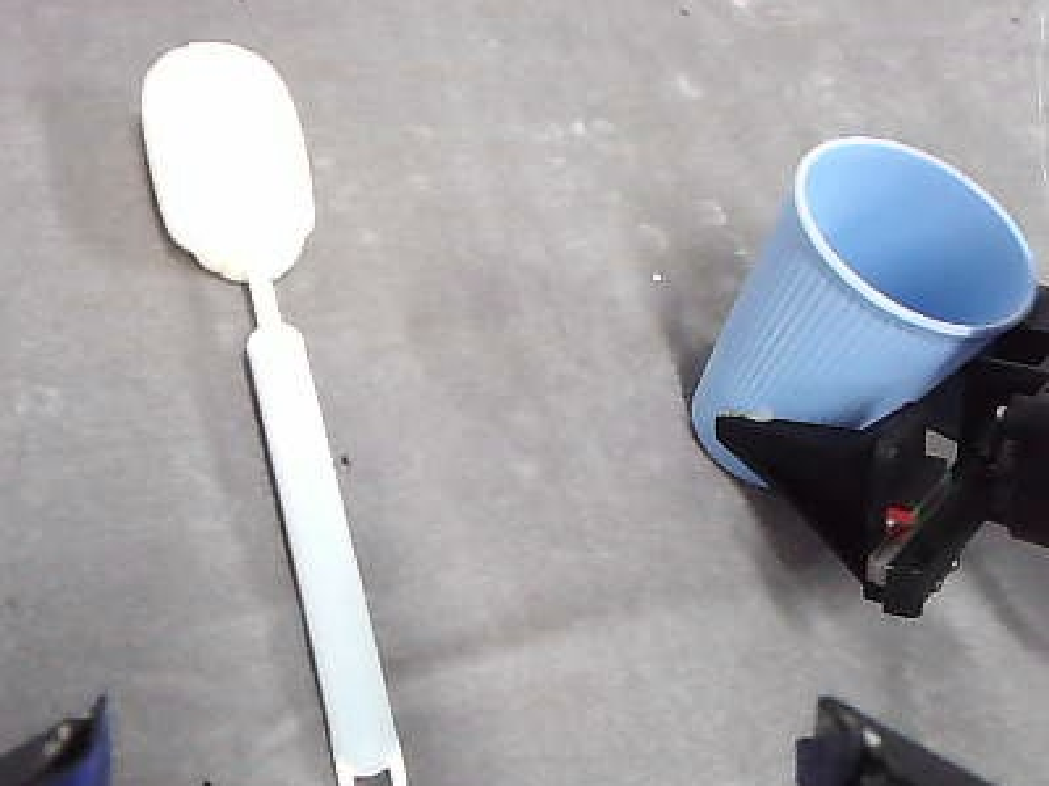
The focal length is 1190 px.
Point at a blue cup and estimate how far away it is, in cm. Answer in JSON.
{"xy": [892, 271], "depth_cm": 40.1}
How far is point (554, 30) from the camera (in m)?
0.576
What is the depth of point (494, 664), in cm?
37.6
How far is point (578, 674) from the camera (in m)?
0.381
